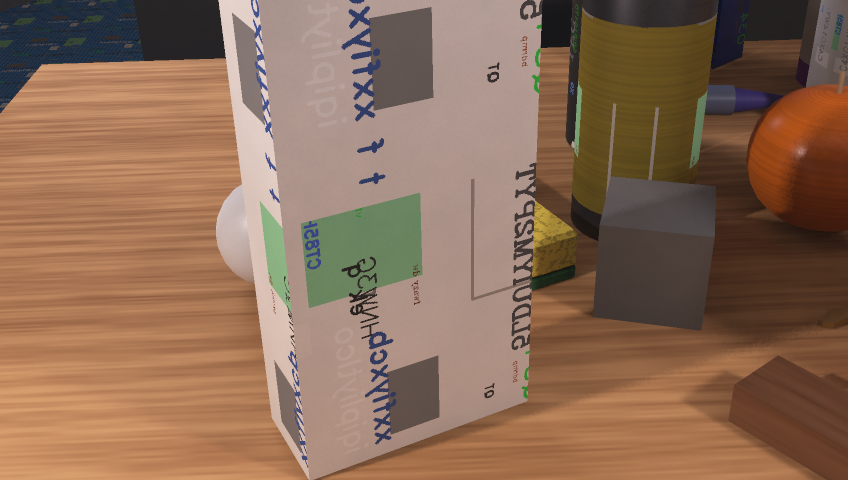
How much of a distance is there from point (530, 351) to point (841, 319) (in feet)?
0.434

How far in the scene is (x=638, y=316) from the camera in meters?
0.425

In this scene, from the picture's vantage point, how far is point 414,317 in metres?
0.337

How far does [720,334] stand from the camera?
0.418m

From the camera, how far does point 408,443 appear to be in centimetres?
36.2

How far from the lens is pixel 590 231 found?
48.8 centimetres

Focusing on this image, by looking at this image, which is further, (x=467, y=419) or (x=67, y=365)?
(x=67, y=365)

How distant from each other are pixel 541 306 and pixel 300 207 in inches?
6.77

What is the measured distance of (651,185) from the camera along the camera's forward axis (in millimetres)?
437

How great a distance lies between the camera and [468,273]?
339 mm

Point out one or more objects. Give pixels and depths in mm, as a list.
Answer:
- block (655, 252): 408 mm

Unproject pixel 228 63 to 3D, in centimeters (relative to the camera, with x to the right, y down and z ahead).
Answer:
(-6.0, -5.4, 30.5)

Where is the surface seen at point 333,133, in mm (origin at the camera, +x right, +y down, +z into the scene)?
(-26, -31, 291)

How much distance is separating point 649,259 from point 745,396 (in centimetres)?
7.3

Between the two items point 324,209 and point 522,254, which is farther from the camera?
point 522,254

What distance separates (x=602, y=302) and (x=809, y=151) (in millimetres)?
122

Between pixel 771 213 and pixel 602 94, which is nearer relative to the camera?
pixel 602 94

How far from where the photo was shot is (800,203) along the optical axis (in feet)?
1.519
